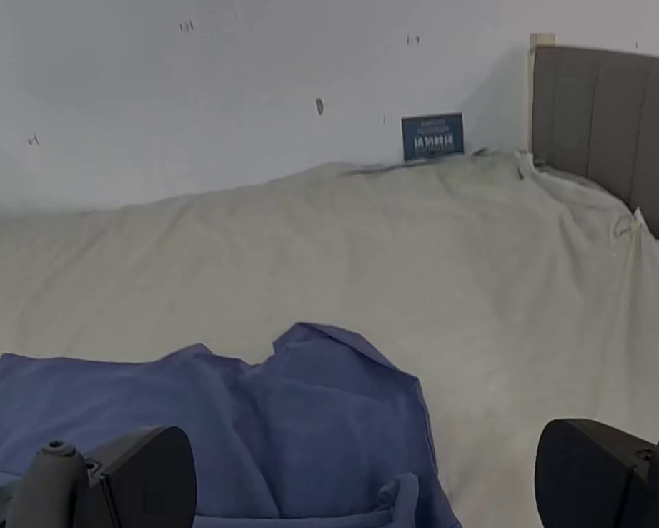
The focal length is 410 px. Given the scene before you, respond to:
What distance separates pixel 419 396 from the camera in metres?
0.380

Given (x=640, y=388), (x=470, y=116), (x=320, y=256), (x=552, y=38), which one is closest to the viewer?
(x=640, y=388)

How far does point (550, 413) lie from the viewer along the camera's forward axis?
336 mm

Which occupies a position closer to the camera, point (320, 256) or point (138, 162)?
point (320, 256)

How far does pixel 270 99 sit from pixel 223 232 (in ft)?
1.484

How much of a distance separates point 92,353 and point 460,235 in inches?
23.40

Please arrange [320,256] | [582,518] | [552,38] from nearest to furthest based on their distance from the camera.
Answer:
[582,518]
[320,256]
[552,38]

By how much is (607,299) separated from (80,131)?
4.557 ft

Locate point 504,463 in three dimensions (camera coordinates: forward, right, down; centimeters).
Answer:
(31.1, 15.1, 17.9)

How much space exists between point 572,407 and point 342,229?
0.497 meters

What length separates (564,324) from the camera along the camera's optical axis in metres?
0.420

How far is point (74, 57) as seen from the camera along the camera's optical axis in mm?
973

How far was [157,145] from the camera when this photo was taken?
1.110 meters

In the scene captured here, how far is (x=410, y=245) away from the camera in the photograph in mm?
638

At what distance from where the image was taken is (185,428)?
39.1 cm

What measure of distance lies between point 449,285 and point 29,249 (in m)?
1.066

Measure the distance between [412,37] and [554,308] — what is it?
830 mm

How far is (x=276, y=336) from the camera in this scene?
509 mm

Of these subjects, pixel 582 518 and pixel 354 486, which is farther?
pixel 354 486

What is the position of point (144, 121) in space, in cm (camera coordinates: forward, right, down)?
(107.5, -55.4, -40.5)

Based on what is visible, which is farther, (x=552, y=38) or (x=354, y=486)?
(x=552, y=38)

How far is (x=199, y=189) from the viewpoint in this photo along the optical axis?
1178 millimetres

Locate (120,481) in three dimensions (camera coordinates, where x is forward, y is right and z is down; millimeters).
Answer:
(70, -44, 45)
